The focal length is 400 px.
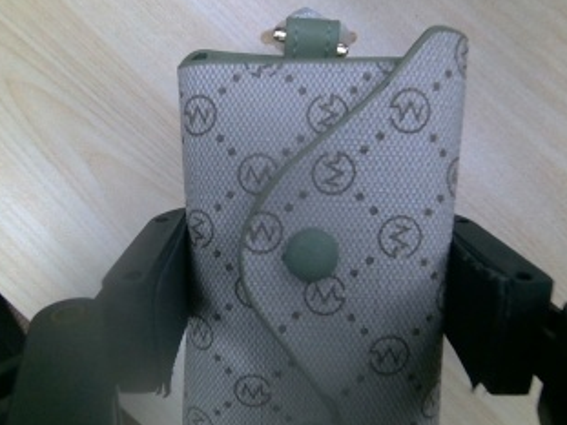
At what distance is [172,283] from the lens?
7.6 centimetres

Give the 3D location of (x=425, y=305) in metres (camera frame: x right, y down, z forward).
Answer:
(0.028, 0.018, 0.078)

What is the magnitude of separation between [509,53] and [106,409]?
15.9cm

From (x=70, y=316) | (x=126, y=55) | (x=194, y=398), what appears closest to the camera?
(x=70, y=316)

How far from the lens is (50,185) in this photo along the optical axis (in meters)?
0.16

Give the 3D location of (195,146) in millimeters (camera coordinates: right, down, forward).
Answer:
(-17, -13, 75)

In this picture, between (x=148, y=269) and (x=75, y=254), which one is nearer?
(x=148, y=269)

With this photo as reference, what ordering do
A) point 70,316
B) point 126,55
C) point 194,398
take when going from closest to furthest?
point 70,316 < point 194,398 < point 126,55

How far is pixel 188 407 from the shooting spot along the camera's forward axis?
0.280 feet

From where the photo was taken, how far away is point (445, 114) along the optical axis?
71 mm

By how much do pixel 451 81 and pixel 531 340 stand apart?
0.154ft

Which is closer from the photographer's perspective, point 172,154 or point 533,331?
point 533,331

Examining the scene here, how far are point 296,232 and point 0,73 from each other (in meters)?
0.15

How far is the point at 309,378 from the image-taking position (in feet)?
0.26

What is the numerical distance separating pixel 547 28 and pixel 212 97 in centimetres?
13.1

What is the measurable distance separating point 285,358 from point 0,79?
156 mm

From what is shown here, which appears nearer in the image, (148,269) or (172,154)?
(148,269)

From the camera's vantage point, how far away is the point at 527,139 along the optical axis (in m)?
0.14

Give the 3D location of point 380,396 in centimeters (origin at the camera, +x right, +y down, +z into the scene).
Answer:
(1.9, 3.7, 7.9)

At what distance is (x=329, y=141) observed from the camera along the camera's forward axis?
0.07 metres

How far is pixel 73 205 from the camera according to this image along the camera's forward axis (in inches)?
6.17

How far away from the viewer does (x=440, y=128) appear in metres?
0.07

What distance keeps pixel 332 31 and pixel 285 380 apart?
71 mm
